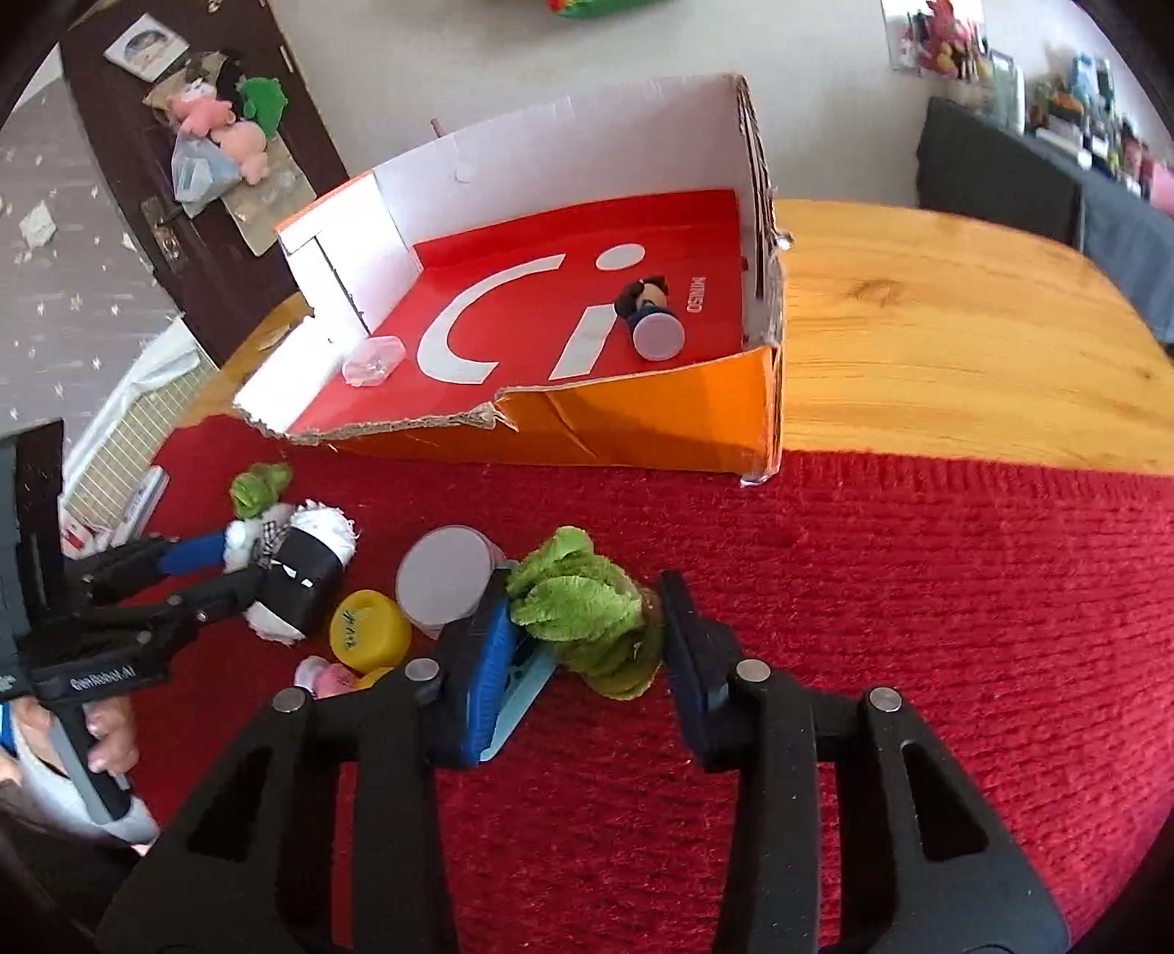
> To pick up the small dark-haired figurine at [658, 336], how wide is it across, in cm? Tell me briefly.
Around 1.9 centimetres across.
